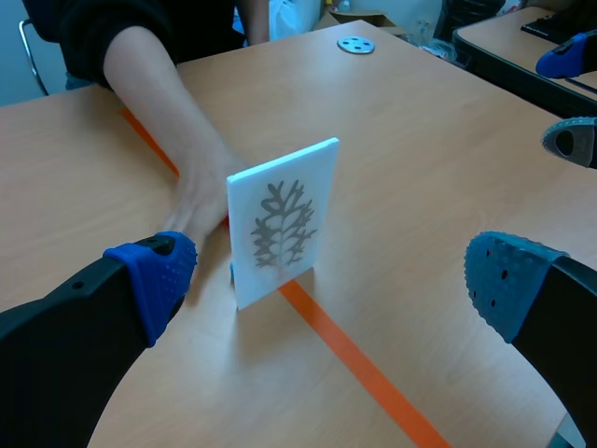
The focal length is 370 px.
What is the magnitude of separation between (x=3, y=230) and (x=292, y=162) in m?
0.323

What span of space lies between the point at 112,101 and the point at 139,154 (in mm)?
135

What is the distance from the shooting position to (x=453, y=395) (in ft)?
0.990

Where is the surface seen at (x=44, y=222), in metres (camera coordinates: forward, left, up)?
(0.378, 0.268, 0.009)

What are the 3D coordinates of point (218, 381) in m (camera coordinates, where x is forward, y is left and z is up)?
(0.293, 0.067, -0.121)

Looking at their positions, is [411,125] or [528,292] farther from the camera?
[411,125]

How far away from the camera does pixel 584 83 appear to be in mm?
724

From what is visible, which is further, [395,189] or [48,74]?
[48,74]

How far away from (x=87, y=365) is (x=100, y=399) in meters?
0.011

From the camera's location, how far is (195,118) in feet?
1.287

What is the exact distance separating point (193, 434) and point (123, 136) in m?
0.378

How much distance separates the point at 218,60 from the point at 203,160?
1.131ft

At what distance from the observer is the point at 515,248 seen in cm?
9.2

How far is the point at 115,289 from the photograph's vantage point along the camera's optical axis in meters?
0.083

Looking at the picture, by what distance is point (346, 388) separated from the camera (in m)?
0.298

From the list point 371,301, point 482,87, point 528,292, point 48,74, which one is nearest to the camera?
point 528,292

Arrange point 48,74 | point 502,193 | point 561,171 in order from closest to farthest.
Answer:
point 502,193
point 561,171
point 48,74

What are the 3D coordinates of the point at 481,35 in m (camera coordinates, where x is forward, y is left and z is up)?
(0.861, -0.427, 0.466)

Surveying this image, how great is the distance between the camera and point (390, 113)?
1.896ft

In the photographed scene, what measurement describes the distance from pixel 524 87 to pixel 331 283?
2.225 feet

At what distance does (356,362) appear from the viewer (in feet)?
1.025

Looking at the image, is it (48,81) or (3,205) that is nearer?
(3,205)

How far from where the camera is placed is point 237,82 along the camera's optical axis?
1.946ft
